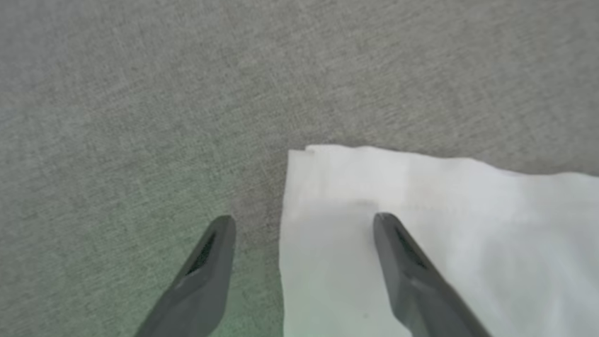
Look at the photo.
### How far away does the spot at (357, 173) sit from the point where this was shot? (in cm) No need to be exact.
~13 centimeters

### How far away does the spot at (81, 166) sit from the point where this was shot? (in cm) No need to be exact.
~13 centimeters

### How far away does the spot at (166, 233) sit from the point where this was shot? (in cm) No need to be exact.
~13 centimeters

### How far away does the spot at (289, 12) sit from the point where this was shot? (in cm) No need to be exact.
~14 centimeters

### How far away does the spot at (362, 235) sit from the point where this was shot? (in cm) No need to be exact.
~13 centimeters

